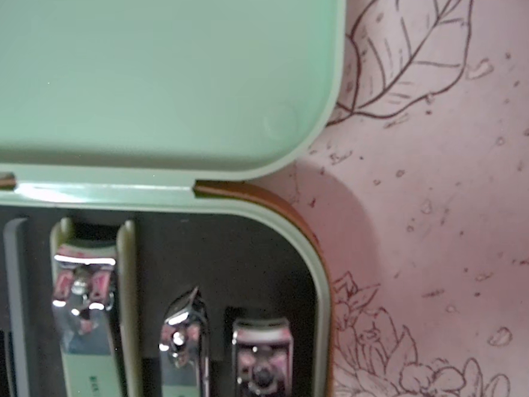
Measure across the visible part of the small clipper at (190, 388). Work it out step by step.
Physical size ≈ 1.2 cm
Edge pixels: (161, 389), (208, 388)
Apparent size = sqrt((208 - 161)^2 + (389 - 388)^2) = 47 px
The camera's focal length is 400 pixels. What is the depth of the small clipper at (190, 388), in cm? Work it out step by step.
Distance = focal length * physical size / apparent size = 400 * 1.2 / 47 = 10.2 cm
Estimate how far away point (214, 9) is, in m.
0.102
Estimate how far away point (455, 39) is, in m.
0.103
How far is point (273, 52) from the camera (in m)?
0.103
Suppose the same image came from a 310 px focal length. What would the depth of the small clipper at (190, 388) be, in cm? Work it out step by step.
Distance = focal length * physical size / apparent size = 310 * 1.2 / 47 = 7.9 cm
